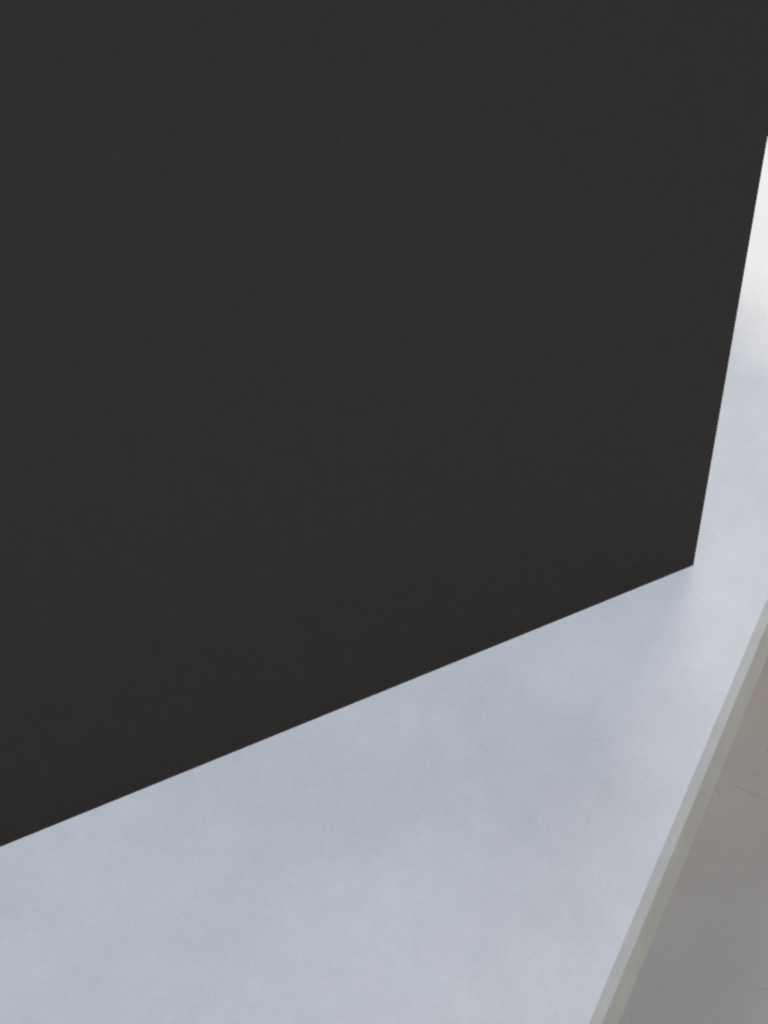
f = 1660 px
| greater camera distance (the spot at pixel (290, 158), the spot at pixel (348, 998)) | the spot at pixel (348, 998) |
| depth reading for the spot at pixel (217, 1005) | 311 millimeters |
| distance from camera to the spot at pixel (478, 248) | 299 millimeters |
| real distance the spot at pixel (290, 158) to the spot at pixel (323, 334) | 37 millimeters |
| range to the spot at pixel (323, 334) | 294 millimeters |
| real distance the spot at pixel (325, 532) to the spot at pixel (348, 998) | 89 millimeters |
| the spot at pixel (711, 233) depth (from camera) | 327 millimeters |
